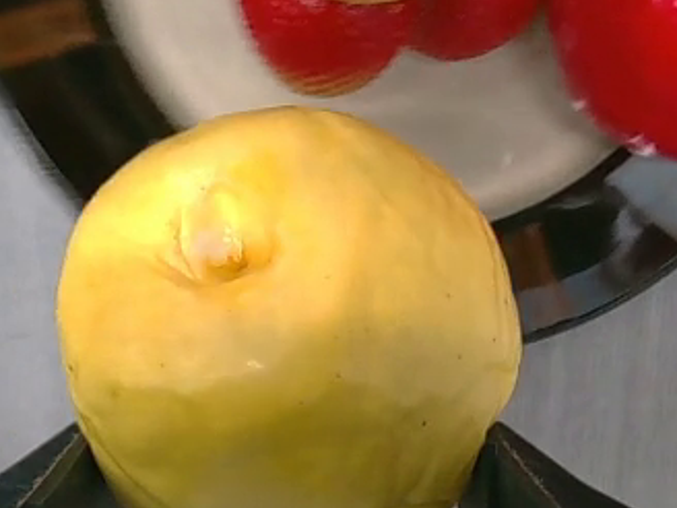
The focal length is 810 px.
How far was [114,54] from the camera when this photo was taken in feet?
0.664

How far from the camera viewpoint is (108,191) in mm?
122

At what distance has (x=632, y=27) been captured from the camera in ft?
0.571

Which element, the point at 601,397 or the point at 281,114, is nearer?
the point at 281,114

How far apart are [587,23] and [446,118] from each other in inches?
2.15

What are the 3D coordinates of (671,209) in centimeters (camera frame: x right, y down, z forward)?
(8.8, -1.1, 21.8)

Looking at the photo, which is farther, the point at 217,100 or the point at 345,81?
the point at 217,100

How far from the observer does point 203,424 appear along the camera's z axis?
105mm

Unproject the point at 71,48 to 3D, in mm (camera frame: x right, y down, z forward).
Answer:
(-64, -49, 197)

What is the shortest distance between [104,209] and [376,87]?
123mm

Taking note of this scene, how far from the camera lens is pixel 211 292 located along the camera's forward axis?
10.6cm

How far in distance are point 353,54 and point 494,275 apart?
62 millimetres

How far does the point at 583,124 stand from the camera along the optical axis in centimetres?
23.4

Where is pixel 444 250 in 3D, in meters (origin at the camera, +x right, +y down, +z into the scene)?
(0.015, 0.000, 0.118)

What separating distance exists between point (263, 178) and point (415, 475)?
1.87 inches

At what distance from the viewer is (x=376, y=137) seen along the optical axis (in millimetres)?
123

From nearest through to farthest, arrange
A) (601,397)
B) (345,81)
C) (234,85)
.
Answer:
(345,81) < (234,85) < (601,397)

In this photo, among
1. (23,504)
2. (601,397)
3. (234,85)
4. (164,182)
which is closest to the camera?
(23,504)

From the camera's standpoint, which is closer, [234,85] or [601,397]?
[234,85]

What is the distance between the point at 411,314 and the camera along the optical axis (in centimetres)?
11.2

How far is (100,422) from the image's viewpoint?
11.2 centimetres
